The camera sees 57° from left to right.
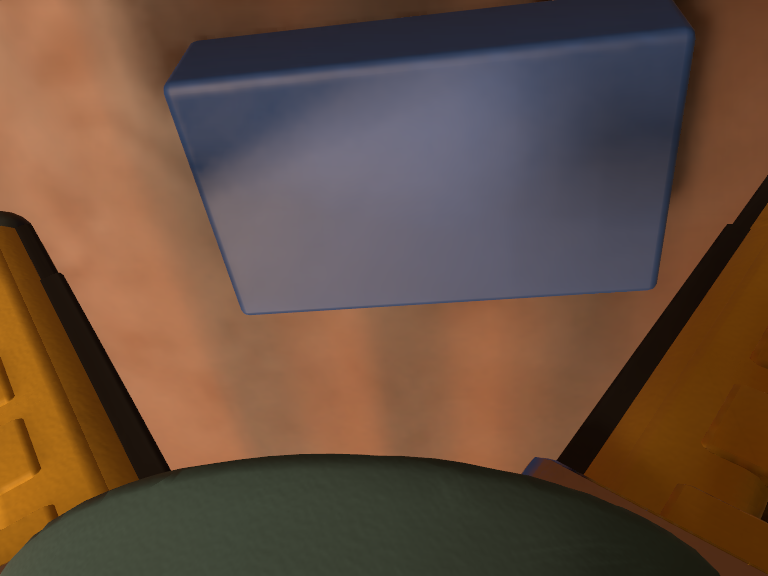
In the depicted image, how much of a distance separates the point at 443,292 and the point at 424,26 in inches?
2.11

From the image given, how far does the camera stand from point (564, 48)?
115mm

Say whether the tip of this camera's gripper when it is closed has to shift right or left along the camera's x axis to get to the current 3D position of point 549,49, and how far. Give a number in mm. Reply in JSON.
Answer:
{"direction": "right", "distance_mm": 26}

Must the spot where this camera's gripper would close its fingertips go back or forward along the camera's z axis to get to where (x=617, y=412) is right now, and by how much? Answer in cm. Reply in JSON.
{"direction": "back", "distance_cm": 4.7}

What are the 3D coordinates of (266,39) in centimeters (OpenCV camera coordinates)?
(-2.2, -4.6, 13.3)

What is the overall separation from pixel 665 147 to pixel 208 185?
8.4cm

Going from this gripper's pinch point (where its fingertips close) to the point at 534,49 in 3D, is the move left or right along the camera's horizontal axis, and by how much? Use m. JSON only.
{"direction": "right", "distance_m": 0.023}

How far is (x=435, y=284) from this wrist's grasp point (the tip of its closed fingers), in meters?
0.033

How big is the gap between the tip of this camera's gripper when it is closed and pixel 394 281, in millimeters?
31

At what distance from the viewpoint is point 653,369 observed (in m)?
0.074

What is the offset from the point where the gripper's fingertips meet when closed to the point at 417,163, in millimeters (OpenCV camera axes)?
(5, -18, 12)

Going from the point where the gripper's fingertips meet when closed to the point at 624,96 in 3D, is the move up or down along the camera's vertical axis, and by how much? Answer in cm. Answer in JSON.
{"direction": "up", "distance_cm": 2.7}

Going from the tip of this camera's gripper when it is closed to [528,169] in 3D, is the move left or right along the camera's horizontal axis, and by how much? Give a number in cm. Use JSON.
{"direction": "right", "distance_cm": 2.5}

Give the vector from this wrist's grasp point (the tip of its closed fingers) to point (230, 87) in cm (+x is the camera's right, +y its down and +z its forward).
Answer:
(-2.8, -2.9, 0.4)

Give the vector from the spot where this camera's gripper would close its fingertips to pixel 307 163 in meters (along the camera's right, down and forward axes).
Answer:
(-0.016, -0.018, 0.013)

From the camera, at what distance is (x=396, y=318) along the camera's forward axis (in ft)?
0.608

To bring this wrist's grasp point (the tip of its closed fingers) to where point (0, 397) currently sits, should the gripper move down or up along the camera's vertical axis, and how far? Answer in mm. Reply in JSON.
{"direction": "down", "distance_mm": 18}

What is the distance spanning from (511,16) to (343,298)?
65 millimetres

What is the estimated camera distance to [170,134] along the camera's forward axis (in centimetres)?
15.3

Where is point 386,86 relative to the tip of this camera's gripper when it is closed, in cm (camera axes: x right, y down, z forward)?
(-0.1, -2.9, 0.2)
